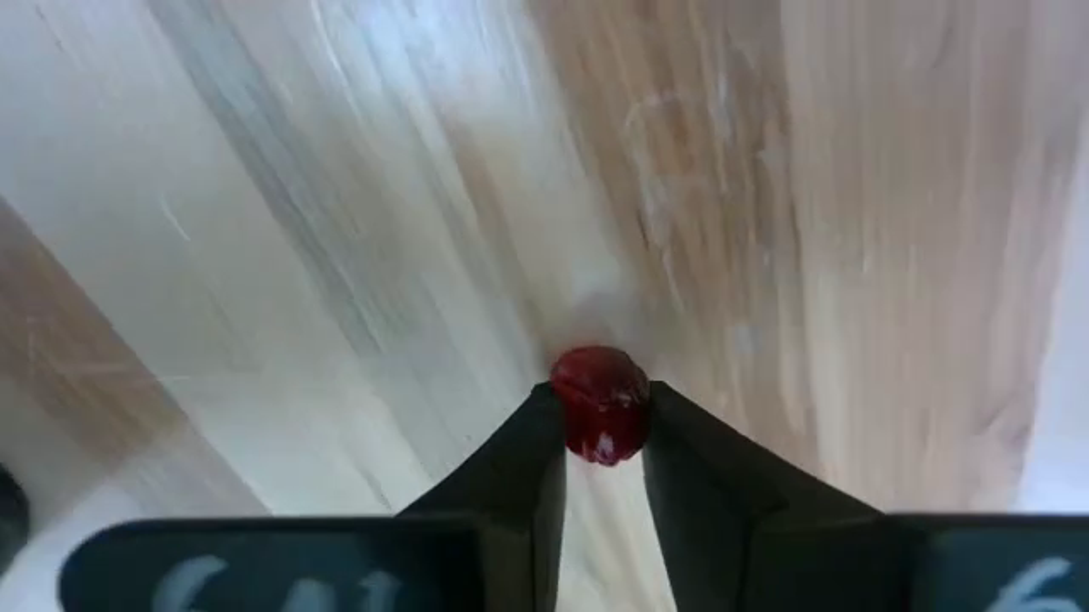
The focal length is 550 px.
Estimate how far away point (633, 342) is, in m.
0.110
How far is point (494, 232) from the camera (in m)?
0.099
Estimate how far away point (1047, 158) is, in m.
0.091
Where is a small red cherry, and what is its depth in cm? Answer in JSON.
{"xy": [599, 381], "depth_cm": 9.9}
